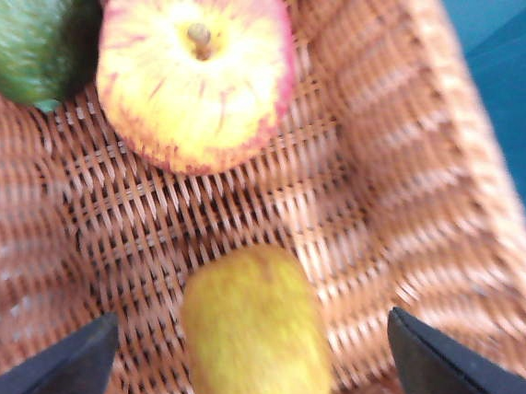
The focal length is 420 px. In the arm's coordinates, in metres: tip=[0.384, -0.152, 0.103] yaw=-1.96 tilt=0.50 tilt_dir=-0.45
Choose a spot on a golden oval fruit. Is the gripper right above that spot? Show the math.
Golden oval fruit: pixel (256, 341)
Where the gripper would land: (256, 317)
Gap right in the picture ≈ 0.000 m
Gap up in the picture ≈ -0.008 m
Picture right, in the arm's axes = (cos(yaw), sin(yaw)) = (cos(-1.96), sin(-1.96)) = (-0.379, -0.925)
Picture up, in the arm's axes = (-sin(yaw), cos(yaw)) = (0.925, -0.379)
Move = gap right × picture right + gap up × picture up = 0.000 × (-0.379, -0.925) + (-0.008) × (0.925, -0.379) = (-0.007, 0.003) m
Target = tip + move = (0.384, -0.152) + (-0.007, 0.003) = (0.377, -0.149) m
Distance to move = √((-0.007)² + 0.003²) = 0.008 m
Lined up (within 0.02 m)? 0.008 < 0.02, so yes
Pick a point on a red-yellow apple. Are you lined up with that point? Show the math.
Red-yellow apple: pixel (194, 77)
Where the gripper would land: (256, 317)
Gap right in the picture ≈ -0.019 m
Gap up in the picture ≈ 0.073 m
Picture right, in the arm's axes = (cos(yaw), sin(yaw)) = (cos(-1.96), sin(-1.96)) = (-0.379, -0.925)
Picture up, in the arm's axes = (-sin(yaw), cos(yaw)) = (0.925, -0.379)
Move = gap right × picture right + gap up × picture up = -0.019 × (-0.379, -0.925) + 0.073 × (0.925, -0.379) = (0.075, -0.010) m
Target = tip + move = (0.384, -0.152) + (0.075, -0.010) = (0.459, -0.162) m
Distance to move = √(0.075² + (-0.010)²) = 0.076 m
Lined up (within 0.02 m)? 0.076 ≥ 0.02, so no
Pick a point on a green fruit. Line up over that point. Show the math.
Green fruit: pixel (22, 47)
Where the gripper would land: (256, 317)
Gap right in the picture ≈ -0.083 m
Gap up in the picture ≈ 0.094 m
Picture right, in the arm's axes = (cos(yaw), sin(yaw)) = (cos(-1.96), sin(-1.96)) = (-0.379, -0.925)
Picture up, in the arm's axes = (-sin(yaw), cos(yaw)) = (0.925, -0.379)
Move = gap right × picture right + gap up × picture up = -0.083 × (-0.379, -0.925) + 0.094 × (0.925, -0.379) = (0.118, 0.041) m
Target = tip + move = (0.384, -0.152) + (0.118, 0.041) = (0.502, -0.111) m
Distance to move = √(0.118² + 0.041²) = 0.125 m
Lined up before the move (within 0.02 m)? 0.125 ≥ 0.02, so no
